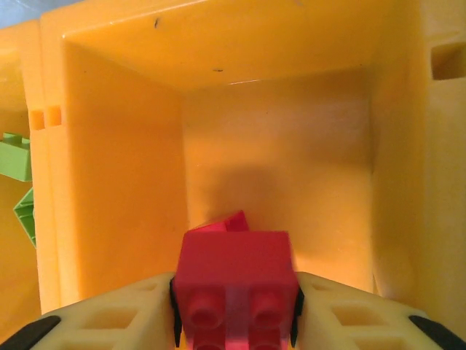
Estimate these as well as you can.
If this camera image were flipped horizontally twice, which side of the red lego at <235, 282> would the lime green lego at <15, 147> be on: right or left? -> left
To push the red lego at <235, 282> closer to the lime green lego at <15, 147>, which way in the camera image should the gripper shove it, right or left? -> left
Suppose a depth-based mist overlay is applied to the picture. Which of the lime green lego at <15, 147> or the red lego at <235, 282> would be hidden less by the mist? -> the red lego
